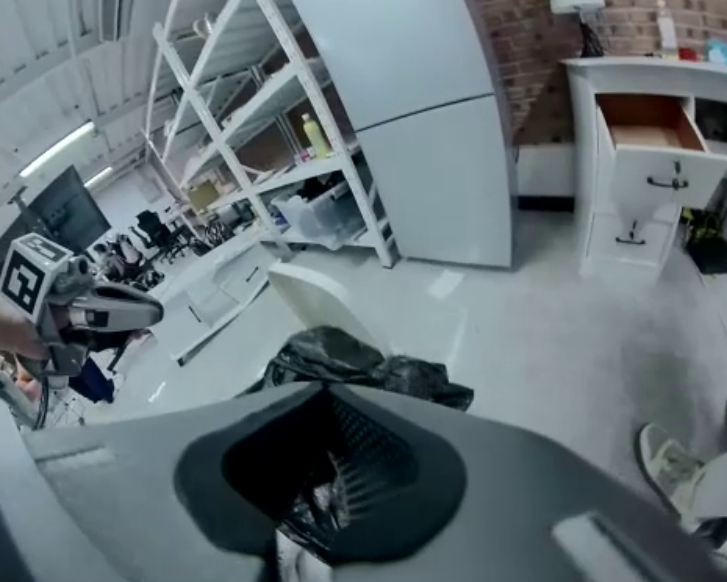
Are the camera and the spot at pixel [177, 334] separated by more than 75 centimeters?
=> yes
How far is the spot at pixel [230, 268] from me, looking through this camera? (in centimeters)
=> about 138.6 centimeters
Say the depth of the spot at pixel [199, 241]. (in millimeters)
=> about 2329 millimeters
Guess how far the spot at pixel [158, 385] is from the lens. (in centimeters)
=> about 123.4 centimeters
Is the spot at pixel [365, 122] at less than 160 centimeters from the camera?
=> yes
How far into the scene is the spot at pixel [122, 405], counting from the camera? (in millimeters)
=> about 1175 millimeters
